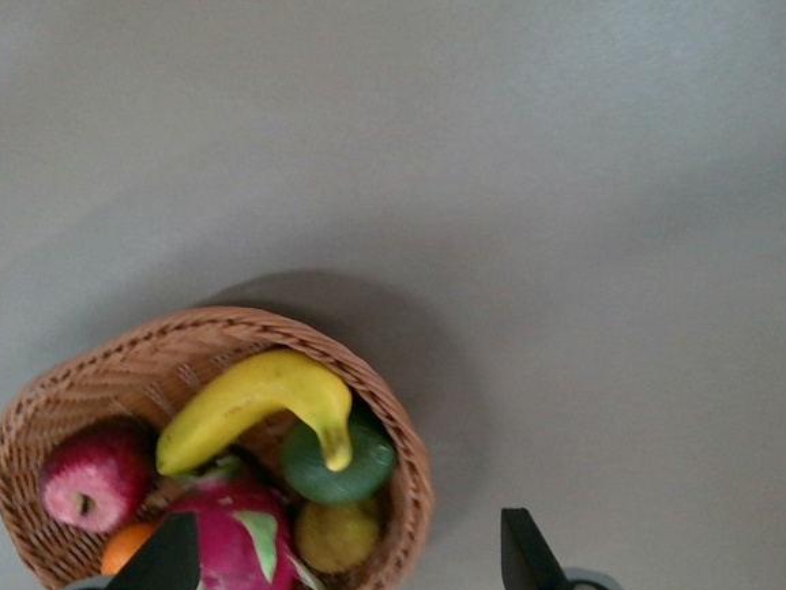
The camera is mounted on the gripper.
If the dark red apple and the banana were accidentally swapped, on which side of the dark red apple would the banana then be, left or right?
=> left
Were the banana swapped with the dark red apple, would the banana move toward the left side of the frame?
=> yes
